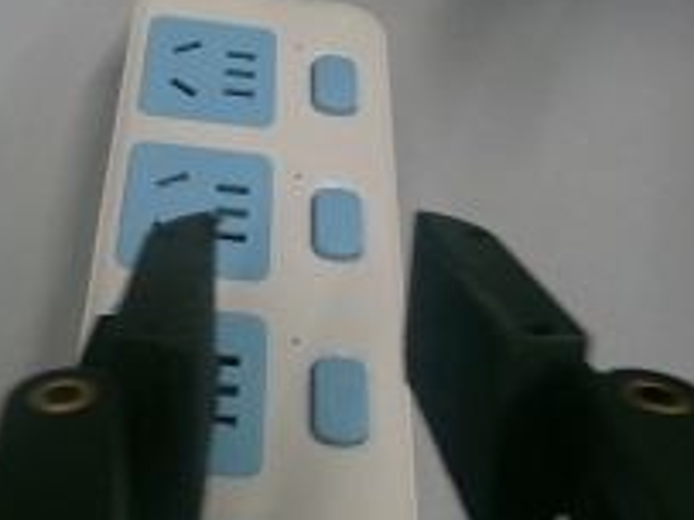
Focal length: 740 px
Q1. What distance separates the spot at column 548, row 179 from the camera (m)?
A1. Maybe 0.237 m.

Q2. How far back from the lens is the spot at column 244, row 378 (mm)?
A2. The spot at column 244, row 378 sits about 154 mm away.

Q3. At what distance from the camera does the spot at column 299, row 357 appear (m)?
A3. I'd estimate 0.159 m.

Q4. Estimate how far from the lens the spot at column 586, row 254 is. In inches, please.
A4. I'd say 9.0 in.

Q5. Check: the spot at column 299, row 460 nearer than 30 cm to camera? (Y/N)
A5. Y.

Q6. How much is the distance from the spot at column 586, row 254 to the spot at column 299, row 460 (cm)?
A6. roughly 11.8 cm

